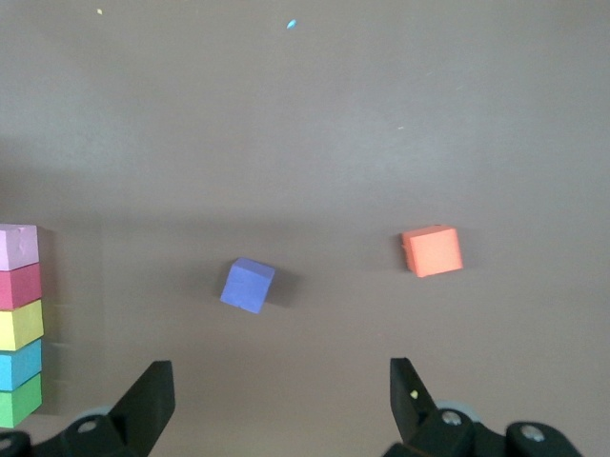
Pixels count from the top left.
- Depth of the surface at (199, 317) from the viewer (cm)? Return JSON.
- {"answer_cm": 61}
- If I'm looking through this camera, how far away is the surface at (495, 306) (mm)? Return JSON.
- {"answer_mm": 584}
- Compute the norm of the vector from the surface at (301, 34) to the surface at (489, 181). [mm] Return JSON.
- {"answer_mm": 357}
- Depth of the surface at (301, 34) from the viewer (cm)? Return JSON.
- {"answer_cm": 54}
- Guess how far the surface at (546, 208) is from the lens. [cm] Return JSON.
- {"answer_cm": 56}
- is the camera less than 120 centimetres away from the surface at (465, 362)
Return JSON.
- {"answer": true}
